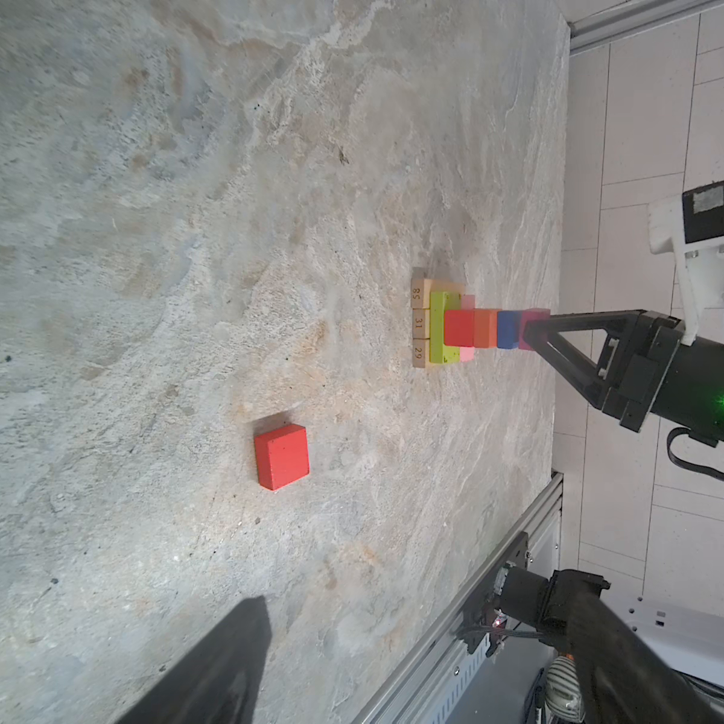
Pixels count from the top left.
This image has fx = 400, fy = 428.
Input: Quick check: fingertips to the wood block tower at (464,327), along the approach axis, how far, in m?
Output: Around 0.273 m.
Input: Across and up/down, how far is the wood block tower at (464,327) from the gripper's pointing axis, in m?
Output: Right by 0.042 m / down by 0.028 m.
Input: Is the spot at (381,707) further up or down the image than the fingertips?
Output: Down.
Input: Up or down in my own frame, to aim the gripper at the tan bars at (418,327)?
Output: Down.
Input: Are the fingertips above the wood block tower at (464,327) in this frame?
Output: No.
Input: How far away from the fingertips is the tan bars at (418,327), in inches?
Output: Around 11.6 in.
